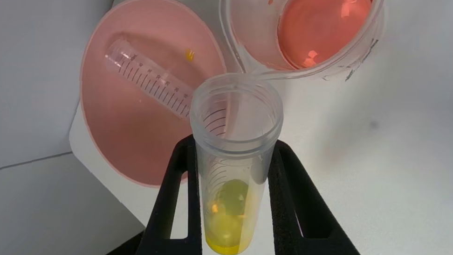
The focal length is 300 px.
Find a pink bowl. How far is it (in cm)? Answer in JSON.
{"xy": [117, 131], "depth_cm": 29.2}
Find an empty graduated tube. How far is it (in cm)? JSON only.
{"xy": [149, 82], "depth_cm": 26.0}
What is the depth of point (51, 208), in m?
0.488
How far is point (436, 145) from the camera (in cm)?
21.7
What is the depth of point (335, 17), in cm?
22.9
